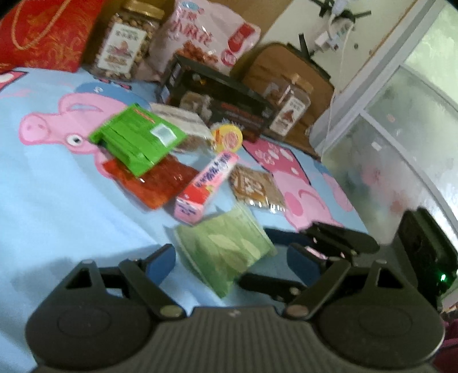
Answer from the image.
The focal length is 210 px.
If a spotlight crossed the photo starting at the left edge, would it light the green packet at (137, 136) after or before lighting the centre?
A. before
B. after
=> A. before
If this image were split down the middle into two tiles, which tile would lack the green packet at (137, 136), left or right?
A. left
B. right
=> B. right
